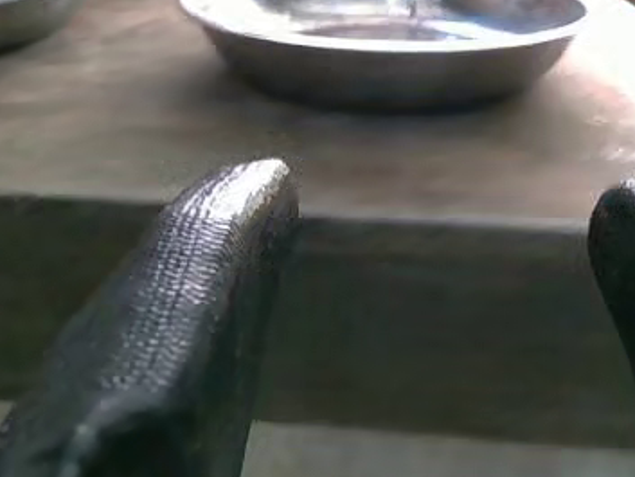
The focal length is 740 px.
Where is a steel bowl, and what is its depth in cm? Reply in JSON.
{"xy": [407, 24], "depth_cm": 35.0}
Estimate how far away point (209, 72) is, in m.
0.300
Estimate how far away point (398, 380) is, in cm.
21.4
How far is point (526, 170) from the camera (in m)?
0.221
